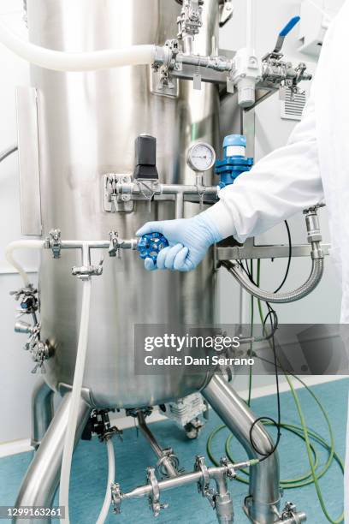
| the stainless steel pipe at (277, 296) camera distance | 104.5 cm |
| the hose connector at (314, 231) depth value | 101.6 cm |
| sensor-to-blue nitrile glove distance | 93.9 cm |
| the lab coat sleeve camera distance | 89.6 cm |
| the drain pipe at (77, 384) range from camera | 90.6 cm |
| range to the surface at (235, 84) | 104.5 cm |
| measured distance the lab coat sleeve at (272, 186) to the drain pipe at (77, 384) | 61.4 cm |
